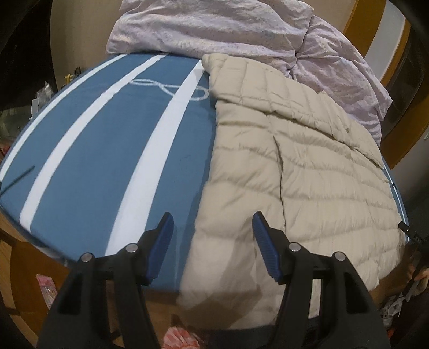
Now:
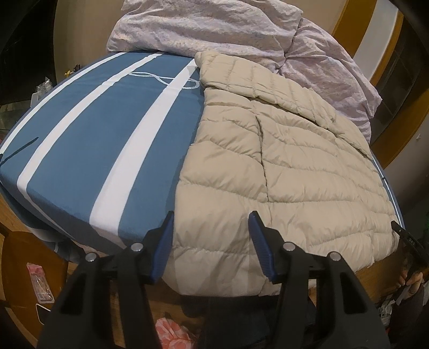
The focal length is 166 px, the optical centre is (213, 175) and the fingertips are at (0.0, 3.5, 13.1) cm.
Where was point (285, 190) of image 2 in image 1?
[303, 229]
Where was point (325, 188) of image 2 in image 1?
[341, 219]
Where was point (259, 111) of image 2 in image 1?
[276, 129]
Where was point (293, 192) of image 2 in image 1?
[310, 230]
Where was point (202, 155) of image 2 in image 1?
[221, 200]
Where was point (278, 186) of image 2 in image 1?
[296, 225]
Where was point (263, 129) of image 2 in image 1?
[283, 155]
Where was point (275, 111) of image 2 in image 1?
[292, 127]
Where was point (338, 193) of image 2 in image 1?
[353, 222]
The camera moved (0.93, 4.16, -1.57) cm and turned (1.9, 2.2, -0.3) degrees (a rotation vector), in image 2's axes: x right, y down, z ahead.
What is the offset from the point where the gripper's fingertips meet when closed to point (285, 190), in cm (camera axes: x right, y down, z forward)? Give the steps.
Match in image 1: (303, 229)
Lens distortion: too large to triangulate
Estimated depth: about 15.2 cm
Right of the camera: about 7.1 cm
Down from the camera: about 1.5 cm
From the fingertips = (right, down, depth) - fingertips = (7.1, 1.5, 15.2) - (0.0, 3.5, 13.1) = (7.1, -2.0, 2.1) cm
If I closed now, would that point be between the fingertips? no
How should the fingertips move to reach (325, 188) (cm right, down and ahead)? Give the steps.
Match in image 1: (341, 219)
Lens distortion: too large to triangulate
Estimated depth: about 16.6 cm
Right of the camera: about 13.5 cm
Down from the camera: about 1.6 cm
From the fingertips = (right, down, depth) - fingertips = (13.5, 1.6, 16.6) - (0.0, 3.5, 13.1) = (13.5, -1.9, 3.5) cm
If I closed now, would that point be between the fingertips? no
